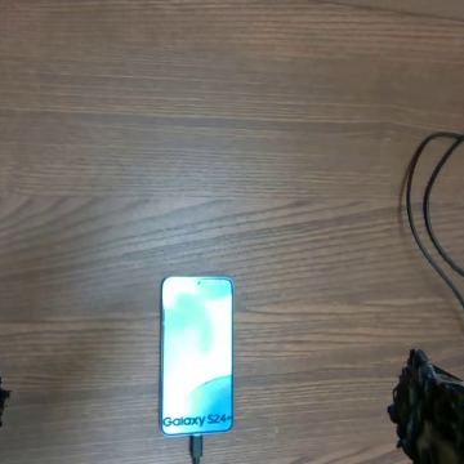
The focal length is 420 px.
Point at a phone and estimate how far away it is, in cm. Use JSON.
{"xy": [197, 297], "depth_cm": 43.9}
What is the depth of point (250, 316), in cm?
45.8
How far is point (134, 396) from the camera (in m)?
0.420
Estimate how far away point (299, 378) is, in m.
0.463
